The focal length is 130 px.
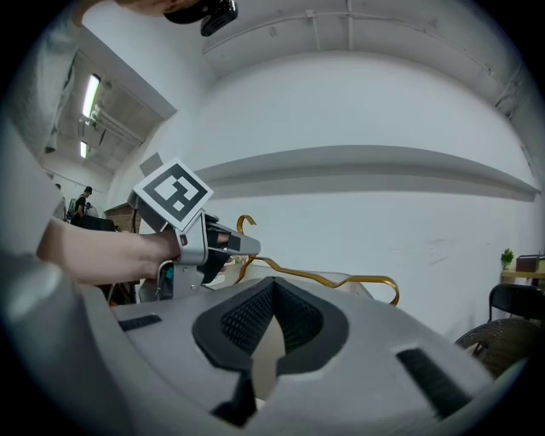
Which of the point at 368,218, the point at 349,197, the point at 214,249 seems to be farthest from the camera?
the point at 349,197

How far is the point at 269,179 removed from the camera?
2.370 ft

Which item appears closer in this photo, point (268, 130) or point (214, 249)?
point (214, 249)

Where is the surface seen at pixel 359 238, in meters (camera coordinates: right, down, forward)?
(0.385, 0.113, 0.505)

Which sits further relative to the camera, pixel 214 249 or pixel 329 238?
pixel 329 238

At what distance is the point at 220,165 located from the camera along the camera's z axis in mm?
671

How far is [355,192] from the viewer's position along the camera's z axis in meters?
0.562

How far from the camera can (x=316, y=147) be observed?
1.665 feet

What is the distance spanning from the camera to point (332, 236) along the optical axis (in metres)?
0.546

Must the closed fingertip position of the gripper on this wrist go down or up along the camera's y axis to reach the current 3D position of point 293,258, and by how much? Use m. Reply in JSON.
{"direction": "down", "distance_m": 0.155}

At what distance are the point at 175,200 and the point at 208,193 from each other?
1.43 inches

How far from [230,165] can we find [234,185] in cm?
14.7

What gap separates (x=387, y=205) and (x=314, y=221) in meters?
0.371

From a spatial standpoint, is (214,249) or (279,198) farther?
(279,198)

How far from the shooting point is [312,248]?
22.02 inches

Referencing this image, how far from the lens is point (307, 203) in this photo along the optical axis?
0.621m

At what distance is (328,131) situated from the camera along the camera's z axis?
0.508 meters

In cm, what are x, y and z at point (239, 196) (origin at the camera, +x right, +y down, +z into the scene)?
(-20.6, -10.5, 75.4)

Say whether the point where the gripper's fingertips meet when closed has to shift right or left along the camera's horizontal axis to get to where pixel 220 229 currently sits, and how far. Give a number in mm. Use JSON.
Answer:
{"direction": "left", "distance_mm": 62}

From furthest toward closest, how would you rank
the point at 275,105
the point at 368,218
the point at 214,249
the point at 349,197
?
the point at 275,105 > the point at 349,197 > the point at 368,218 > the point at 214,249

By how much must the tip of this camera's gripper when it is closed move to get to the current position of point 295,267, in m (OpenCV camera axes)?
(0.108, 0.195, 0.449)

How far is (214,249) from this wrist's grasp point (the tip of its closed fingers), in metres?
0.084

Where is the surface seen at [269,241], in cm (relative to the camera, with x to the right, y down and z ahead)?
(-2.1, 13.8, 62.8)

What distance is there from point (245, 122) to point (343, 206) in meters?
0.753

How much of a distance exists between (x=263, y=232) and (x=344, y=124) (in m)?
0.670

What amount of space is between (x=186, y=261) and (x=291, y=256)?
1.699 feet

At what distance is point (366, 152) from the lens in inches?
19.04
